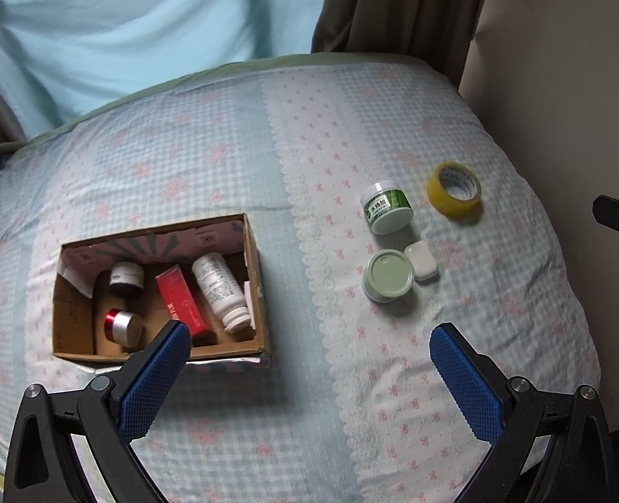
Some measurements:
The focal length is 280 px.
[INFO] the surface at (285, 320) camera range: 387mm
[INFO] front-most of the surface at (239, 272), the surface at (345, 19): The surface at (239, 272)
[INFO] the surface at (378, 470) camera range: 290mm
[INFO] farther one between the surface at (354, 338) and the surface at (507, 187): The surface at (507, 187)
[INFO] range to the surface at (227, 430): 317mm
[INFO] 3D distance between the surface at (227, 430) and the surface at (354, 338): 217mm
